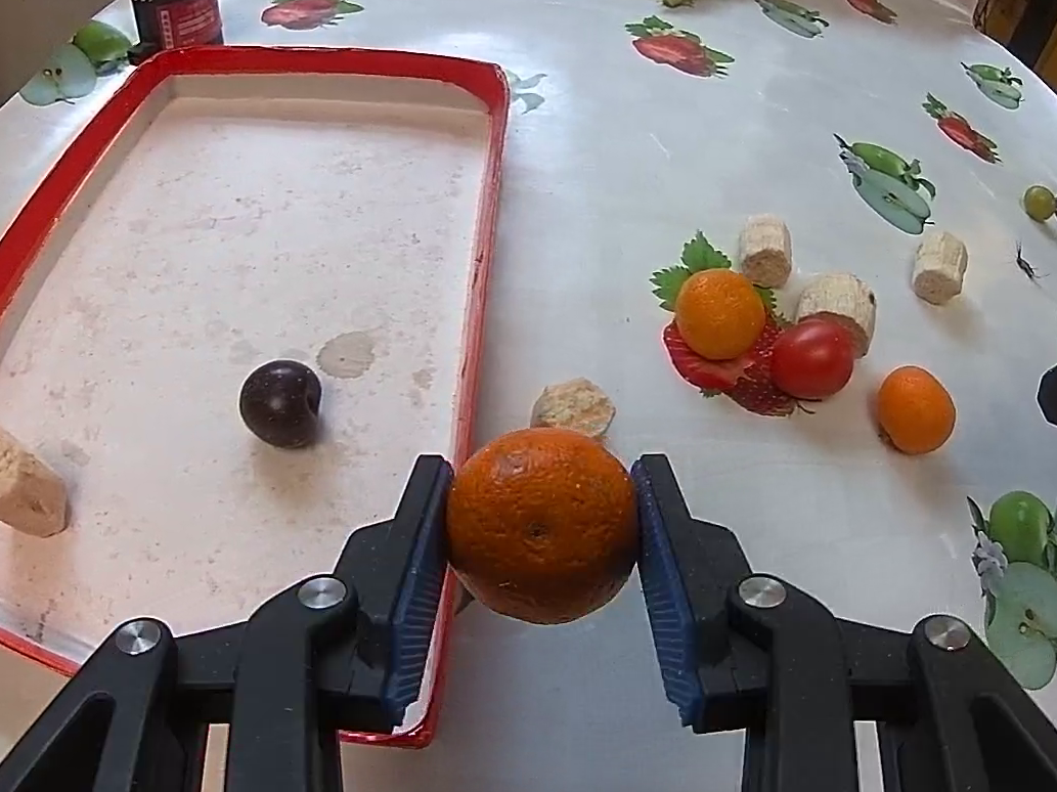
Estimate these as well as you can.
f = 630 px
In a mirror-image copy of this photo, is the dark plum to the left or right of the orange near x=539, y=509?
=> Right.
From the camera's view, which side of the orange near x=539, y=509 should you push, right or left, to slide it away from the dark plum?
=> Left.
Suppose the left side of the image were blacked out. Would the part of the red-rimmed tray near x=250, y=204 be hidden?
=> Yes.
